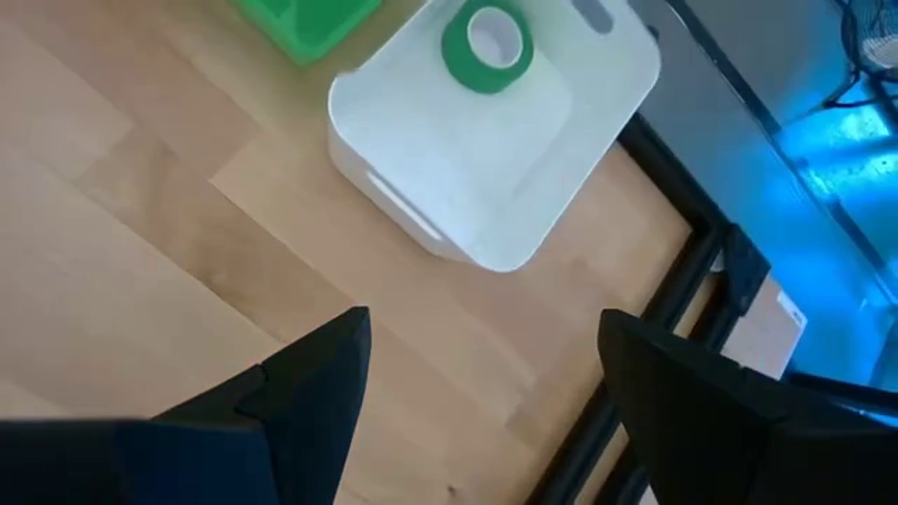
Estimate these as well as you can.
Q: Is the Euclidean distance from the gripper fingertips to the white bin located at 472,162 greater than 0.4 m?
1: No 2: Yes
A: 1
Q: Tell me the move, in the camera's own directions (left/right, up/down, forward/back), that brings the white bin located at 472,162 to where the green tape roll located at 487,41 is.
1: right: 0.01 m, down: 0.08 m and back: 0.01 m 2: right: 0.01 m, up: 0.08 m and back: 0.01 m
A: 2
